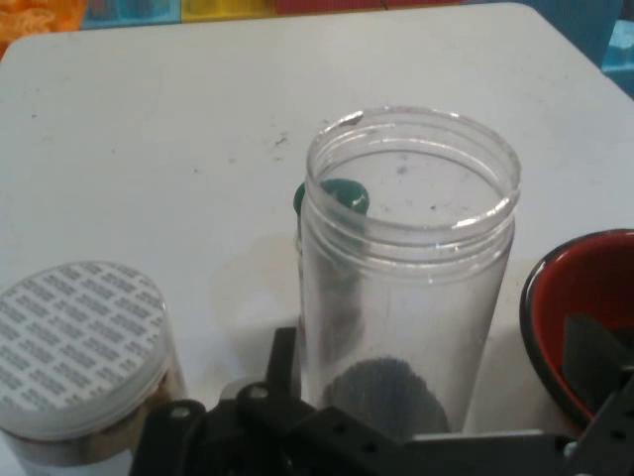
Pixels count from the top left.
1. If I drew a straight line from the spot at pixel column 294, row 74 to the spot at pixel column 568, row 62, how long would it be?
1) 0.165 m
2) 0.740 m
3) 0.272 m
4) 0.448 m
3) 0.272 m
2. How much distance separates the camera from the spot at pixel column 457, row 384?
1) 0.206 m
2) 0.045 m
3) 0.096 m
1) 0.206 m
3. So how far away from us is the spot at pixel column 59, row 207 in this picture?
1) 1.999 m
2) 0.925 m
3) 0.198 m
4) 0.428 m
4) 0.428 m
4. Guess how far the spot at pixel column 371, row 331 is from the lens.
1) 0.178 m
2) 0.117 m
1) 0.178 m
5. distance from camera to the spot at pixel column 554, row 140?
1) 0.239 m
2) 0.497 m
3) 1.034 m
2) 0.497 m
